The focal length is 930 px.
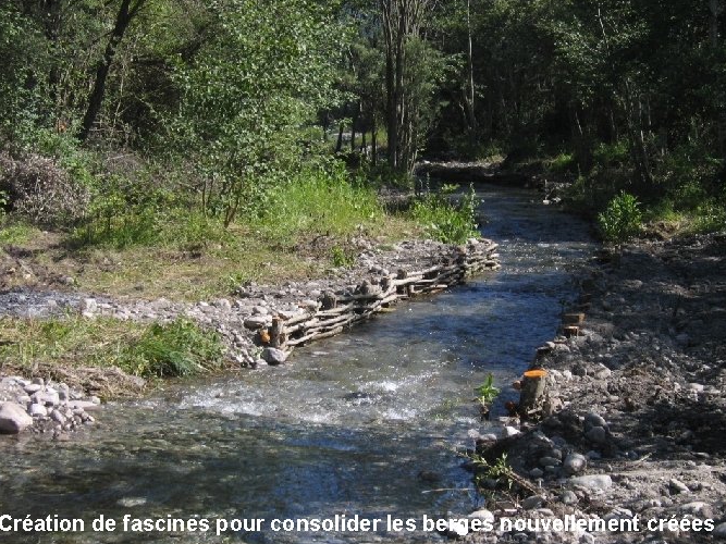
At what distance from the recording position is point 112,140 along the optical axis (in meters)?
20.7

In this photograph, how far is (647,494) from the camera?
18.7 feet

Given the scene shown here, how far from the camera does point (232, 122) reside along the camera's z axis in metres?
14.7

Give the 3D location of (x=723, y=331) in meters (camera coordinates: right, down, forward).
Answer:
(4.14, 0.68, 10.70)

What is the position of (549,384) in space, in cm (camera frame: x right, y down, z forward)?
(169, 102, 843)

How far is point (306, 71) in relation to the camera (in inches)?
617

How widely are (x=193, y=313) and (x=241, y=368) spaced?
1243 millimetres

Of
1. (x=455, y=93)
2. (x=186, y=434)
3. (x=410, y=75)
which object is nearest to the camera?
(x=186, y=434)

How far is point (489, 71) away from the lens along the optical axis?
47.4 meters

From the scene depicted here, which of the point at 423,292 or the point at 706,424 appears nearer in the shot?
the point at 706,424

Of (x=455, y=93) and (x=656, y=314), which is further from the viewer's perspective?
(x=455, y=93)

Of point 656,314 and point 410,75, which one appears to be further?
point 410,75

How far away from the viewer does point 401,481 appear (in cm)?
689

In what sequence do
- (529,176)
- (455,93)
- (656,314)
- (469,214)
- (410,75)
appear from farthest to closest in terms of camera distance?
1. (455,93)
2. (529,176)
3. (410,75)
4. (469,214)
5. (656,314)

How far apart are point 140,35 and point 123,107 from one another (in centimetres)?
182

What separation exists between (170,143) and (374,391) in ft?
23.7

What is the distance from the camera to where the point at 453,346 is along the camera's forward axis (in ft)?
37.9

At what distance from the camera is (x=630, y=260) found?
1683 cm

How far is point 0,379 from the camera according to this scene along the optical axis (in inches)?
340

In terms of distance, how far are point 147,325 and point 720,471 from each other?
6515mm

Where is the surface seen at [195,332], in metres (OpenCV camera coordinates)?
(-1.86, 0.67, 10.25)

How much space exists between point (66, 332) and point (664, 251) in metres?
12.1

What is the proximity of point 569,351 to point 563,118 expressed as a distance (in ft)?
114
